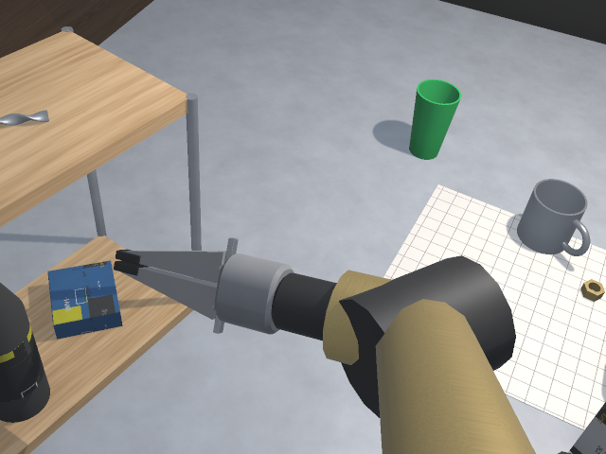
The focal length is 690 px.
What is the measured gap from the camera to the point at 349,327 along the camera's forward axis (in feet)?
1.742

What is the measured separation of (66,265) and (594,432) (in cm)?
64.5

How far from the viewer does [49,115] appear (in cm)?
60.6

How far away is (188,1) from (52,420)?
0.952 m

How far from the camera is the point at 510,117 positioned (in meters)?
1.221

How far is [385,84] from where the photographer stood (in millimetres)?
1260

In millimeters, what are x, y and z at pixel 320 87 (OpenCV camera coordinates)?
(32, -250, 1234)

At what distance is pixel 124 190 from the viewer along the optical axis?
1.000 metres

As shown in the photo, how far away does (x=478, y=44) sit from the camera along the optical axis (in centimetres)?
139.7

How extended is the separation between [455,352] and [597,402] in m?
0.505

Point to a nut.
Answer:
(594, 287)

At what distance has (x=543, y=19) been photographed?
146.6 cm

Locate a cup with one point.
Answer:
(432, 116)

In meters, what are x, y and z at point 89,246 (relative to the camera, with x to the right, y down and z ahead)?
(-0.274, 0.025, 0.898)

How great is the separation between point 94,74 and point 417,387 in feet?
1.489

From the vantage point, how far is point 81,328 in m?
0.794
